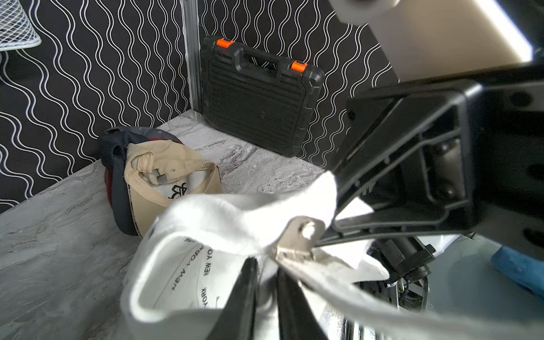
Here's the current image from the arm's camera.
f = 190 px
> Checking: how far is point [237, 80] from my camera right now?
22.3 inches
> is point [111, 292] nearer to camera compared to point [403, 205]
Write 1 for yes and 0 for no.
0
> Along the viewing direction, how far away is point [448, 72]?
3.8 inches
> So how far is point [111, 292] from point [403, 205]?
18.0 inches
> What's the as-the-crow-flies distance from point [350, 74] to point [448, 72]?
18.7 inches
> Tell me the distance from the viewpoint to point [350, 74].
20.3 inches
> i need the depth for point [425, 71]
4.1 inches
